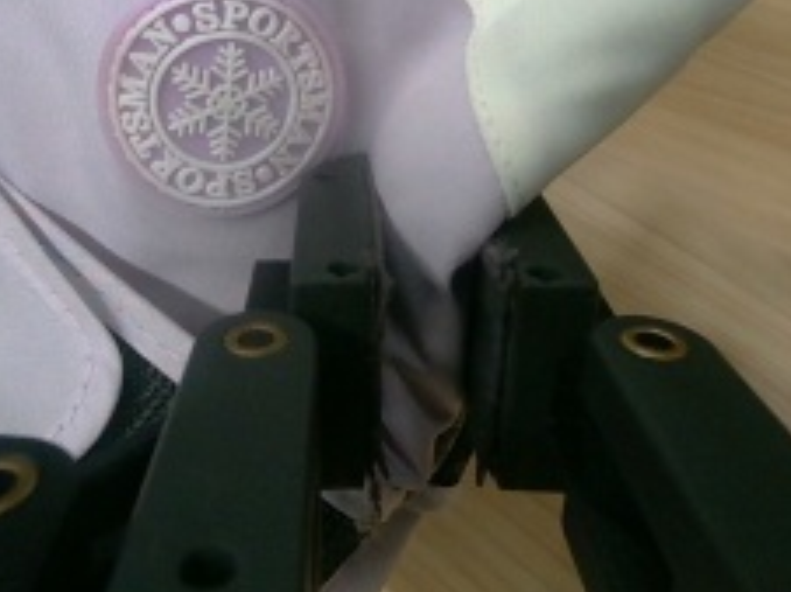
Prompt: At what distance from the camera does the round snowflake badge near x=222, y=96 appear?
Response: Depth: 3.7 inches.

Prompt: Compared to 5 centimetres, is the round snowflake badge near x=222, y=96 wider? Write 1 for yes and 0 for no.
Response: 0

